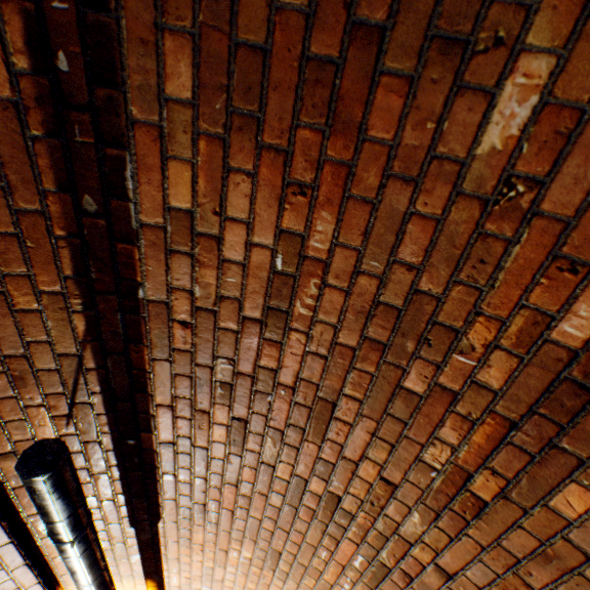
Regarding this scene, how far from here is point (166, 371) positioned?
4.86ft

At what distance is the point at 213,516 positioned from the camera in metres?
2.24

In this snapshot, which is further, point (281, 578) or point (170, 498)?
point (281, 578)

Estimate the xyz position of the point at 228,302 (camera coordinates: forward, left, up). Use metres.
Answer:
(1.25, 0.25, -0.03)

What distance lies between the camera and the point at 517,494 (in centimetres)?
117

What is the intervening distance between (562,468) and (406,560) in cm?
104

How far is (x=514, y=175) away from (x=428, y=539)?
5.16ft

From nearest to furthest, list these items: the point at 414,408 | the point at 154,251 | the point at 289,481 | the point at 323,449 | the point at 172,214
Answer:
the point at 172,214 < the point at 154,251 < the point at 414,408 < the point at 323,449 < the point at 289,481

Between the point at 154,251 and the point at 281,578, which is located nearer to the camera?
the point at 154,251

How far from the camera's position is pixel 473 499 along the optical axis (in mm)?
1294

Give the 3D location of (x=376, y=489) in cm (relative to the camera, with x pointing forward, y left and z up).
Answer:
(156, -38, -90)

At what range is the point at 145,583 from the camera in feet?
9.62

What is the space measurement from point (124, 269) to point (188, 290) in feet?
0.77

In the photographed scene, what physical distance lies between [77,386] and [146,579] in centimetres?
245

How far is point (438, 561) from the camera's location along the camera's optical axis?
5.05 ft

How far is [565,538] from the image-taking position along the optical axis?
3.68ft

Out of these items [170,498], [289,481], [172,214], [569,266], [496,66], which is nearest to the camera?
[496,66]

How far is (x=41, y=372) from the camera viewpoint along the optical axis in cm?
140

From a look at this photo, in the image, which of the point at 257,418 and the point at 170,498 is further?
the point at 170,498

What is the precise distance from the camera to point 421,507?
4.81 feet

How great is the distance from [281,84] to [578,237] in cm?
83

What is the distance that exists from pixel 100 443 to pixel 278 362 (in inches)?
44.4

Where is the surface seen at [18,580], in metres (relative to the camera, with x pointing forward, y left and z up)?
(2.07, 1.69, -1.74)
